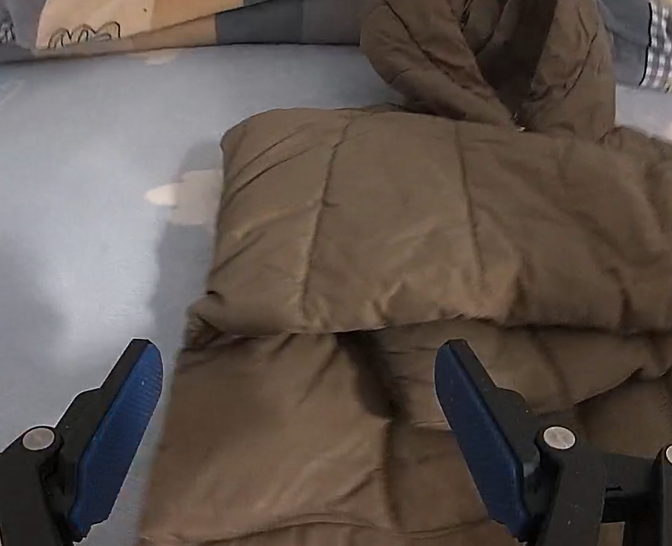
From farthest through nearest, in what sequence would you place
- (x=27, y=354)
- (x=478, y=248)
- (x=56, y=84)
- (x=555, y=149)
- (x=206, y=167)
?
(x=56, y=84) → (x=206, y=167) → (x=555, y=149) → (x=27, y=354) → (x=478, y=248)

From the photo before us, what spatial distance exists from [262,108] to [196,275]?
0.216 m

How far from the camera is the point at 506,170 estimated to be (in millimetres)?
228

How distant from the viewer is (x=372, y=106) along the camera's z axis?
1.292 feet

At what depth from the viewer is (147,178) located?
13.25 inches

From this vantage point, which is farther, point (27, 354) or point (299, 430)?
point (27, 354)

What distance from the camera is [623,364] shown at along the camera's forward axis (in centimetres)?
18.4

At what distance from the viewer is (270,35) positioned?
50.0cm

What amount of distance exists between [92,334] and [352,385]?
159 millimetres

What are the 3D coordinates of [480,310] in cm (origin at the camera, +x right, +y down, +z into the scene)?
(6.0, 1.6, 18.4)

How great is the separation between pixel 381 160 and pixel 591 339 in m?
0.142

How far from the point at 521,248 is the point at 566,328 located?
43 millimetres

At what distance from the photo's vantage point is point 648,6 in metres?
0.451

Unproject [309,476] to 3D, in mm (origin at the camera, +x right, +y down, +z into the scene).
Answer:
(-9, 79, 163)

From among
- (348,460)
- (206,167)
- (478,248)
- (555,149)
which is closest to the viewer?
(348,460)

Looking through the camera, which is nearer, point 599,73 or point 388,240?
point 388,240

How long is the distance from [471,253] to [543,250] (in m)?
0.037

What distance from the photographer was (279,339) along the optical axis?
20.1 centimetres

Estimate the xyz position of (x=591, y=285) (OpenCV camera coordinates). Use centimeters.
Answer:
(12.0, 0.8, 18.9)

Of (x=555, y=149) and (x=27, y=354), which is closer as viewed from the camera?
(x=27, y=354)

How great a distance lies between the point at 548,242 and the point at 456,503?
0.400 ft

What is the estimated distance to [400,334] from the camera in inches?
7.26

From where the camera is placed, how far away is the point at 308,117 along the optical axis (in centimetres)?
27.4
